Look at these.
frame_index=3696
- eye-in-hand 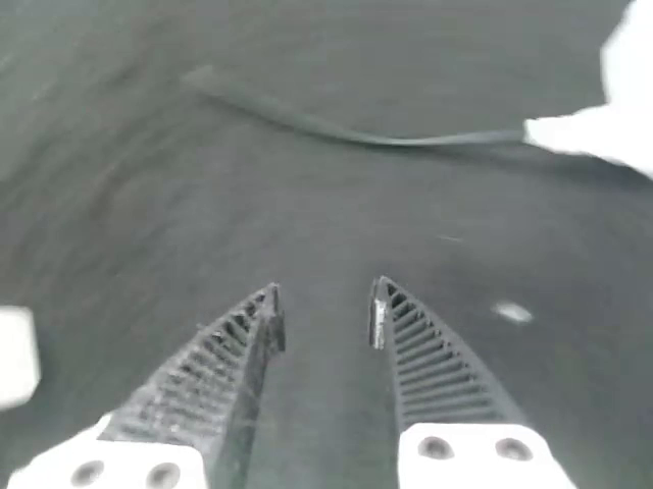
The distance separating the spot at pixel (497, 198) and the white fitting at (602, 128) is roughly 4.1 centimeters.
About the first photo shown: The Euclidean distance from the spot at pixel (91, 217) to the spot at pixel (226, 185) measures 5.2 centimeters.
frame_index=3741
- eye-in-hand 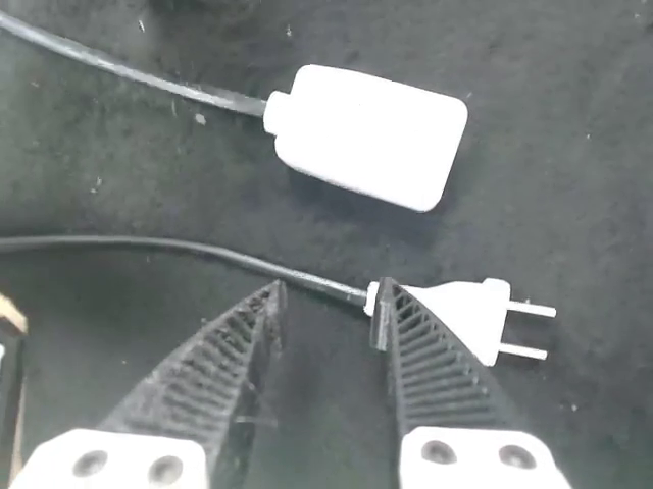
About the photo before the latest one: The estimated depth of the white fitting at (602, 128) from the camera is 16.0 centimeters.
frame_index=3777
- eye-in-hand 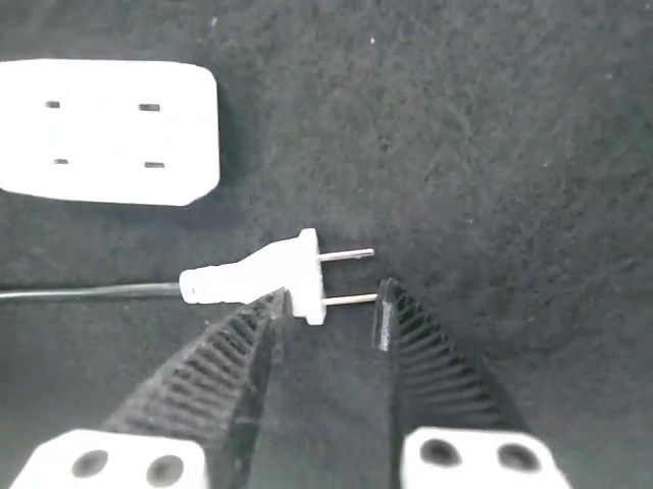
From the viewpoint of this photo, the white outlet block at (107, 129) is 9.9 centimeters away.
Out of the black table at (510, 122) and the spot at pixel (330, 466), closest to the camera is the black table at (510, 122).
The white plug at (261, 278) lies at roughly 12.0 centimeters from the camera.
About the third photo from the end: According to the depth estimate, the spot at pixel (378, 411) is 15.7 centimeters from the camera.
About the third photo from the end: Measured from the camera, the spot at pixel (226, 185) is 17.5 centimeters away.
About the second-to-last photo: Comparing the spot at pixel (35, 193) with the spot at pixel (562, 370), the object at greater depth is the spot at pixel (35, 193).
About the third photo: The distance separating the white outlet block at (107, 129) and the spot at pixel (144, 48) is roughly 2.2 centimeters.
